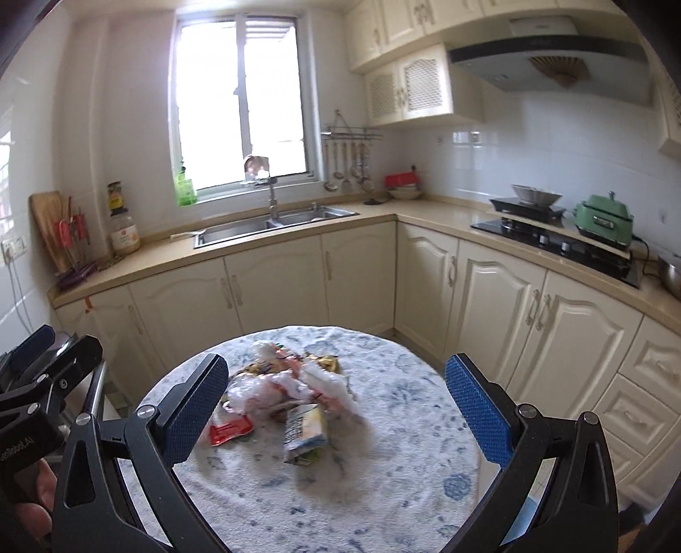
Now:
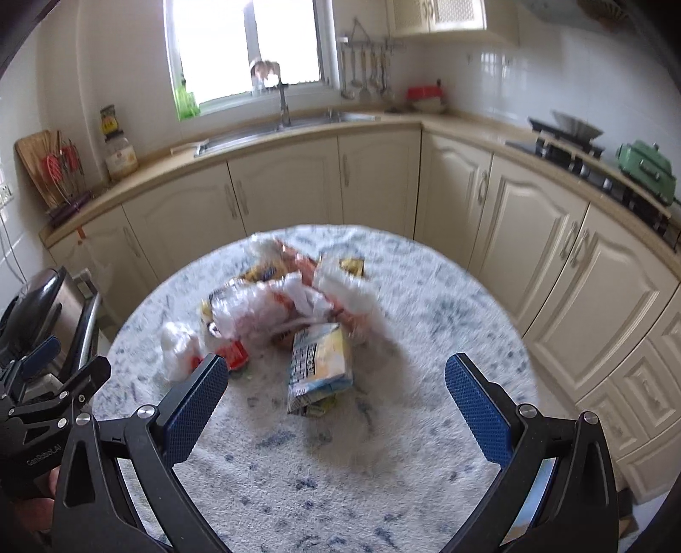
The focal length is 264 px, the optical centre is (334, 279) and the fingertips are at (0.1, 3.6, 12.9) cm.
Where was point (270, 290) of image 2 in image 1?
[269, 380]
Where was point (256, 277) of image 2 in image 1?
[258, 371]
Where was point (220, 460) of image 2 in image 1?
[234, 496]
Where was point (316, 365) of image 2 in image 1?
[303, 430]
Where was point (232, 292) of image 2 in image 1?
[242, 381]
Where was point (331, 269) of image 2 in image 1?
[311, 366]
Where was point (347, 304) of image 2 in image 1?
[324, 391]
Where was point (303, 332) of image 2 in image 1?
[293, 410]
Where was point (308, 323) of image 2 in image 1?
[297, 403]
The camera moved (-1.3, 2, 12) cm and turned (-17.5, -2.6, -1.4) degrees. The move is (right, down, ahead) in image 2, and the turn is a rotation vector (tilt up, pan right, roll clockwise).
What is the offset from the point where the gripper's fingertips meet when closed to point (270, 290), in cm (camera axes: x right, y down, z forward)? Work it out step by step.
Match in image 1: (269, 380)
Lens distortion: too large to triangulate
Estimated depth ≈ 27.0 cm
Right of the camera ≈ -6.7 cm
Down from the camera ≈ 1.1 cm
Offset = (right, down, depth) - fingertips = (-6.7, 1.1, 27.0) - (0.1, 3.6, 12.9) = (-6.8, -2.5, 14.1) cm
Between the fingers? no
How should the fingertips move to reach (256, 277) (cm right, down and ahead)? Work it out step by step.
Match in image 1: (258, 371)
Lens distortion: too large to triangulate
Estimated depth ≈ 31.0 cm
Right of the camera ≈ -9.4 cm
Down from the camera ≈ -0.3 cm
Offset = (right, down, depth) - fingertips = (-9.4, -0.3, 31.0) - (0.1, 3.6, 12.9) = (-9.5, -3.9, 18.1) cm
Between the fingers? no
